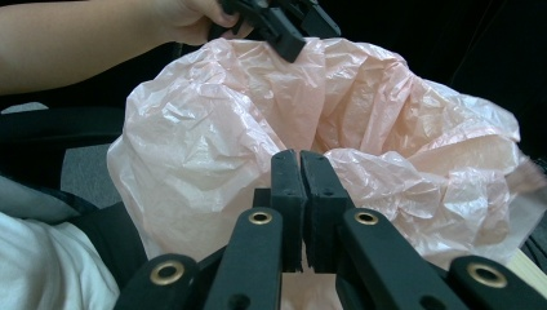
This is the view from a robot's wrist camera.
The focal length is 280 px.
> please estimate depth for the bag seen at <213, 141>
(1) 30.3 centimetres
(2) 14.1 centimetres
2
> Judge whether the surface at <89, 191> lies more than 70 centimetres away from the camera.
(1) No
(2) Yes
2
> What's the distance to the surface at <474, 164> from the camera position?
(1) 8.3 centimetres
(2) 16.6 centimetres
2
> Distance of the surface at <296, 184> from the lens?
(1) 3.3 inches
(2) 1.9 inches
1
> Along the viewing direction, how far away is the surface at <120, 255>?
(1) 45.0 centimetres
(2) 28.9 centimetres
1
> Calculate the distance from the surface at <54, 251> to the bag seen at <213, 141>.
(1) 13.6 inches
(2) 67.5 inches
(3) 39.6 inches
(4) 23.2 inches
1
